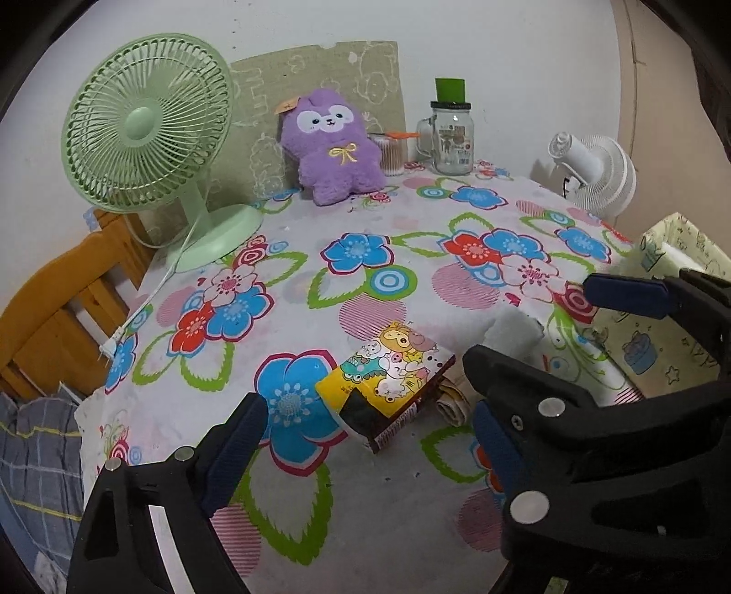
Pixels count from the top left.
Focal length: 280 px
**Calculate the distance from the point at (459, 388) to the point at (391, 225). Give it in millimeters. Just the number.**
238

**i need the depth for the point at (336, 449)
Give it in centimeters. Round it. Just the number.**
15

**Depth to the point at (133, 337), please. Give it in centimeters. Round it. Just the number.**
25

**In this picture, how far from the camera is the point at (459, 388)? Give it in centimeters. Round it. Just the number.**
15

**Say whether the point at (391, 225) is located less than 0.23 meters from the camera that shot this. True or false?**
false

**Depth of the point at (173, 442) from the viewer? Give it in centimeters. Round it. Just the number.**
16

